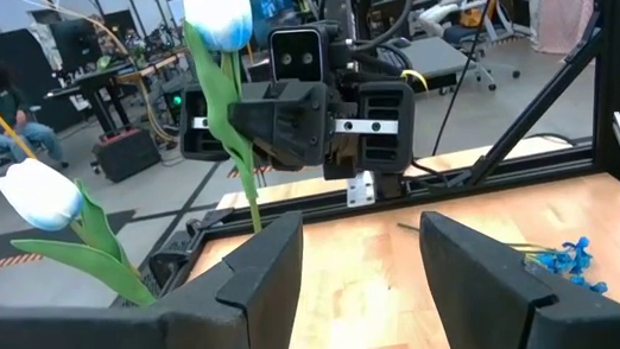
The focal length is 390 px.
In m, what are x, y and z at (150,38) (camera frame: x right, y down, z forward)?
(-2.042, -1.746, 4.984)

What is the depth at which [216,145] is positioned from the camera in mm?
326

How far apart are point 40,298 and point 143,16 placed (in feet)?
12.460

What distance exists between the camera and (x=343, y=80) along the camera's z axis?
1.028 feet

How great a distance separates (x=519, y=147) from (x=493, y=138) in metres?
2.039

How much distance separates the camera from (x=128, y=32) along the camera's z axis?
4883 millimetres

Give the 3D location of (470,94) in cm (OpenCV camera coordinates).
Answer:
(146.3, -72.9, 340.2)

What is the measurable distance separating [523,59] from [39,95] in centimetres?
515.5

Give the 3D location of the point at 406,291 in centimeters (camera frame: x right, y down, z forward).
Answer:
(12.8, 15.5, 50.5)

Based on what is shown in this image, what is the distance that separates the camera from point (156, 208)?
3061 mm

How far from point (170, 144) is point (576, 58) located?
4291mm

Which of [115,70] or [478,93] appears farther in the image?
[115,70]

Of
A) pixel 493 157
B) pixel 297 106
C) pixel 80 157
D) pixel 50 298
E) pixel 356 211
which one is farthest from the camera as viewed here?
pixel 80 157

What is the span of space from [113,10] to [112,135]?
205.3cm

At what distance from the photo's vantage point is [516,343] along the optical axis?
0.200ft

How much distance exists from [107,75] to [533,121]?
4113 millimetres

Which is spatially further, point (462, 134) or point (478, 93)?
point (478, 93)

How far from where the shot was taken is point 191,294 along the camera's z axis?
63mm

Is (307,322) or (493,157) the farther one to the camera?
(493,157)

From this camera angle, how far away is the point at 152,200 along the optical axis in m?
3.216

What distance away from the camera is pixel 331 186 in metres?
0.801

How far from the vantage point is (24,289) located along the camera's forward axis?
2.490m

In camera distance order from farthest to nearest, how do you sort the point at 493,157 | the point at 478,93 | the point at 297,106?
the point at 478,93 → the point at 493,157 → the point at 297,106
